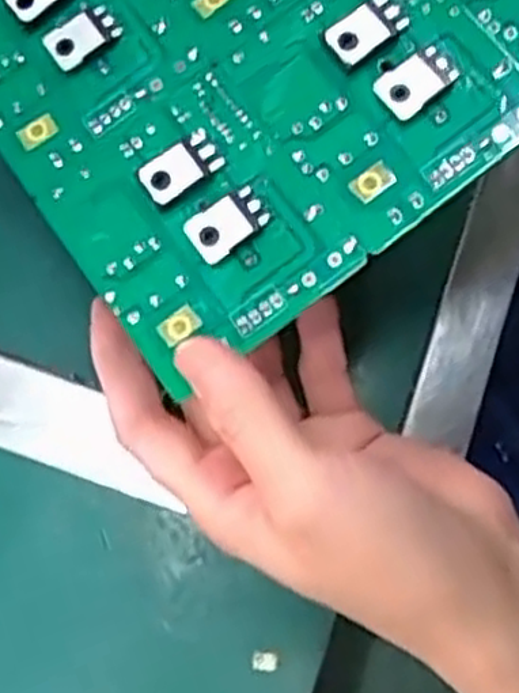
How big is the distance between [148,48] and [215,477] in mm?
140

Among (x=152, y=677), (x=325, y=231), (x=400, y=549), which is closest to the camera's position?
(x=400, y=549)

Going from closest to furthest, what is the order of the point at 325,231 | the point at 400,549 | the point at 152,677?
the point at 400,549 < the point at 325,231 < the point at 152,677

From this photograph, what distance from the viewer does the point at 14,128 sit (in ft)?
0.989

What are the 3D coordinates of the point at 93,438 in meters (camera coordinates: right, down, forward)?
(-0.060, 0.033, 0.334)

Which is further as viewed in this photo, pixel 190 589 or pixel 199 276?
pixel 190 589

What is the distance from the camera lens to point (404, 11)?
0.933ft

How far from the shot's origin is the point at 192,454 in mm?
282

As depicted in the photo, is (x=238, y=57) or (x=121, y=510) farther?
(x=121, y=510)

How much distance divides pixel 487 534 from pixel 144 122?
0.165m

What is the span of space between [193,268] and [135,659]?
0.141 metres

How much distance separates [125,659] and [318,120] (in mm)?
195

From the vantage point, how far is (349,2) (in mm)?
290

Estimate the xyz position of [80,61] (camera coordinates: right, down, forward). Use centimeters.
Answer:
(-5.9, -9.3, 30.0)

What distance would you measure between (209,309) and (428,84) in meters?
0.096

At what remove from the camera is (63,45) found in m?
0.300

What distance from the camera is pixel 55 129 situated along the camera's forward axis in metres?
0.298

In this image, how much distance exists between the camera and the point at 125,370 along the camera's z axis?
289 mm

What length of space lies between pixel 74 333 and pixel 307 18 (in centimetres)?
14.0

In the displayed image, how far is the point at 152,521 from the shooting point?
13.00 inches

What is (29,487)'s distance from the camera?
0.333m

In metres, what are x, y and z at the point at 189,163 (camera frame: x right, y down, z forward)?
(-0.022, -0.057, 0.285)

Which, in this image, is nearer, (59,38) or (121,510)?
(59,38)
